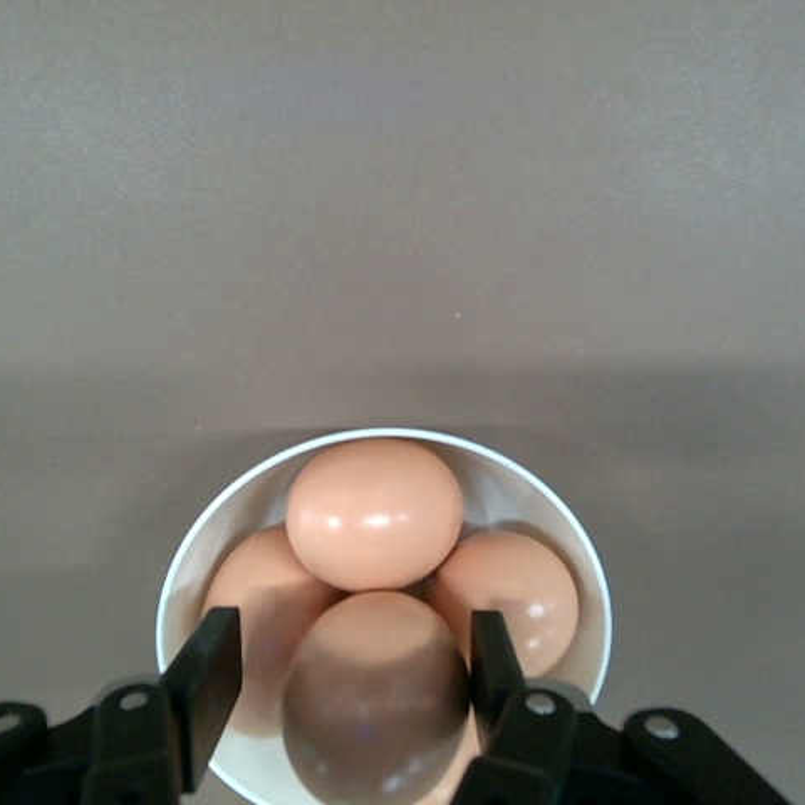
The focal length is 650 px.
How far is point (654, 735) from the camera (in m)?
0.10
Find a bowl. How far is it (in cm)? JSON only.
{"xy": [505, 495], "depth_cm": 18.0}
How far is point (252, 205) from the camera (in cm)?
18.8
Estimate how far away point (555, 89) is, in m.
0.18
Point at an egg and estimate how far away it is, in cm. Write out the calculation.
Pixel: (374, 503)
Opposite edges: (287, 514), (462, 514)
Span in the image = 462 - 287 = 175 px
Real span ~ 4.4 cm
Distance from the camera = focal length * real span / span in the image = 650 * 4.4 / 175 = 16.3 cm
